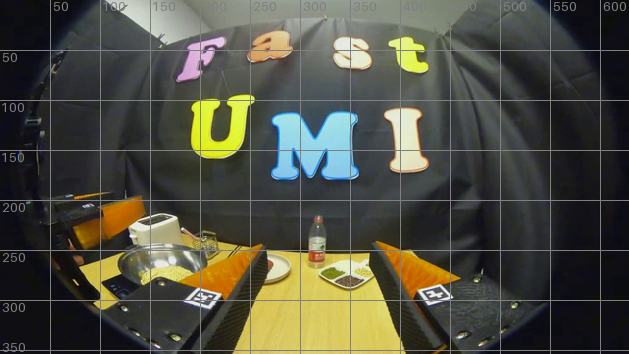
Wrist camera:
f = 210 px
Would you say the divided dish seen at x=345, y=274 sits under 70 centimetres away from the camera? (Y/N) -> Y
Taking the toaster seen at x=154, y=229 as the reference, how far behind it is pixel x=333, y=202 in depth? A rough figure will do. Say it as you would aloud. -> Twenty-eight centimetres
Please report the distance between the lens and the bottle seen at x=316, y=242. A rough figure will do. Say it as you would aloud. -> Sixty-five centimetres
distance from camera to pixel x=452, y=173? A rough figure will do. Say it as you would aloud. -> Seventy-one centimetres
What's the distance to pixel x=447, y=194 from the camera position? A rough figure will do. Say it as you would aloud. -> Seventy-one centimetres
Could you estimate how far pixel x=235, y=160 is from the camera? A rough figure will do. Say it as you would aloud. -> Eighty-one centimetres
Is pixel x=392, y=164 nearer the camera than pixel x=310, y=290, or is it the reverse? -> Pixel x=310, y=290
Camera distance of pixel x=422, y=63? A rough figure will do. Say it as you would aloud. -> Seventy-four centimetres
